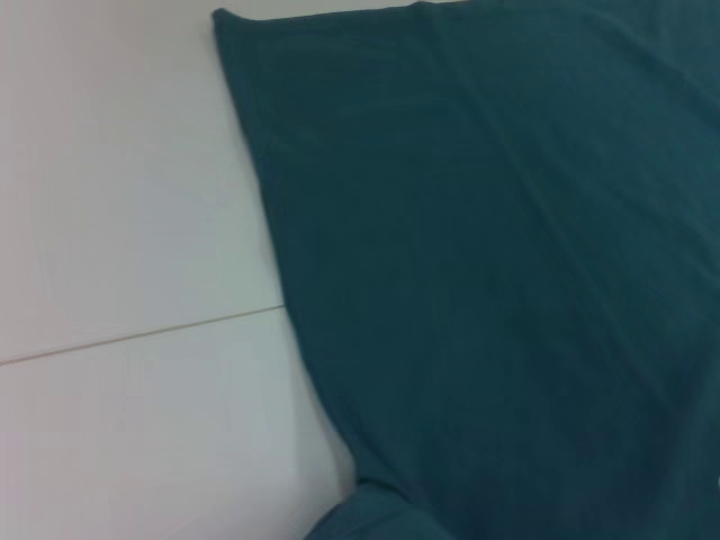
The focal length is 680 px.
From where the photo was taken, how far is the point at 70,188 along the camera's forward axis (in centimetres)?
42.5

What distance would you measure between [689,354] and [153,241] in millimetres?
304

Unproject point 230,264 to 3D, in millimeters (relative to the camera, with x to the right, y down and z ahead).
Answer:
(-71, -6, 396)

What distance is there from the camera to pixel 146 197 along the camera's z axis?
16.74 inches

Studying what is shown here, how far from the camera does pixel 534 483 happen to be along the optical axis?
317 millimetres

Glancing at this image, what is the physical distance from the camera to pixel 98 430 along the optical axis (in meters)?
0.324

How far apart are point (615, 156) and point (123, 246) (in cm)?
33.1

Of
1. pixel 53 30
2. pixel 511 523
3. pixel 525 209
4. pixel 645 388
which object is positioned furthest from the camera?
pixel 53 30

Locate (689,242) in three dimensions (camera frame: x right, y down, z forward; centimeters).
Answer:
(20.7, -2.0, 42.6)

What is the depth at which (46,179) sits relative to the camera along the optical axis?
42.9 cm

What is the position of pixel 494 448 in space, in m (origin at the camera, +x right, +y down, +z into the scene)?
(0.067, 0.083, 0.327)

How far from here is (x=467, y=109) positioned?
506mm

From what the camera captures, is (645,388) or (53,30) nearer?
(645,388)

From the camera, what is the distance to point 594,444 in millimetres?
332

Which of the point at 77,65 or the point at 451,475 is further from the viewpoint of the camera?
the point at 77,65

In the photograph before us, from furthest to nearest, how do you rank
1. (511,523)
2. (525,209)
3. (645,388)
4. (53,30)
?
1. (53,30)
2. (525,209)
3. (645,388)
4. (511,523)

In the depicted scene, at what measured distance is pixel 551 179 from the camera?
0.459m

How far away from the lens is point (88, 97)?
48.3cm

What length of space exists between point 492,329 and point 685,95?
29.0cm

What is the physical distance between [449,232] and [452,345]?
0.280 ft

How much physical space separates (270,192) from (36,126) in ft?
0.547

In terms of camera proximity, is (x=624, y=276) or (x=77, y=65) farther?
(x=77, y=65)

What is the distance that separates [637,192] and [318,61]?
0.255 m
